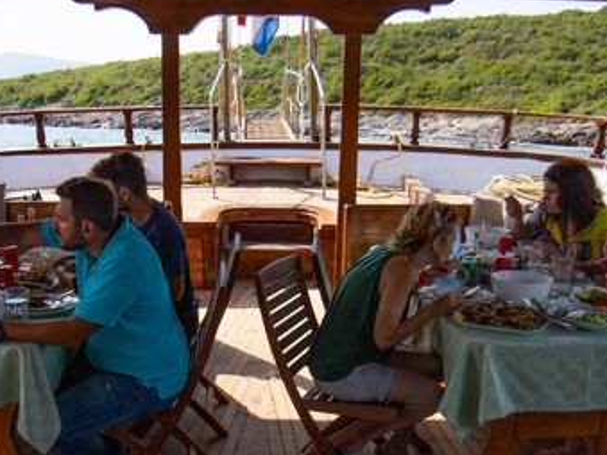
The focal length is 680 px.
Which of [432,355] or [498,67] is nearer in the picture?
[432,355]

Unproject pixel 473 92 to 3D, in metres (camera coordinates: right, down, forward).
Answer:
(10.01, -8.08, 41.24)

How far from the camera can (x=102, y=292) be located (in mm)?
2348

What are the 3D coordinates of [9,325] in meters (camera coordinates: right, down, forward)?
(-1.00, 0.33, 2.27)

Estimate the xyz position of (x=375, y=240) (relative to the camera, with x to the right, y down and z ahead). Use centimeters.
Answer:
(51, 10, 507)

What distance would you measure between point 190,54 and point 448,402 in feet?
160

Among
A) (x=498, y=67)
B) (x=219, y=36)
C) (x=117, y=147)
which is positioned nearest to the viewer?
(x=117, y=147)

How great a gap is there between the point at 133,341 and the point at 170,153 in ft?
10.8

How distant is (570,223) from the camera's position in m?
3.64

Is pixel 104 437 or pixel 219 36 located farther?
pixel 219 36

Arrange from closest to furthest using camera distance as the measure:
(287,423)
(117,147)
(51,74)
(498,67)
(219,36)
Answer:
(287,423)
(117,147)
(219,36)
(498,67)
(51,74)

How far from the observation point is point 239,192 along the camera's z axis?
26.5ft

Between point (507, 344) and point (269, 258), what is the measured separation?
11.6 feet

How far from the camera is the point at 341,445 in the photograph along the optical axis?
2.66 meters

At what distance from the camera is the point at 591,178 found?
12.0 feet

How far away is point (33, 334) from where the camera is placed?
7.45ft

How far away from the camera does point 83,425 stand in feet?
8.32

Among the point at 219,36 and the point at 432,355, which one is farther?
the point at 219,36

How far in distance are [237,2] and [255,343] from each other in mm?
2669

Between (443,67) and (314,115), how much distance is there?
34371 millimetres

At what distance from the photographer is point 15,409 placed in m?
2.45

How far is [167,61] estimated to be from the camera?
212 inches

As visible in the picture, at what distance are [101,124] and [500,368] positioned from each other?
47.4m
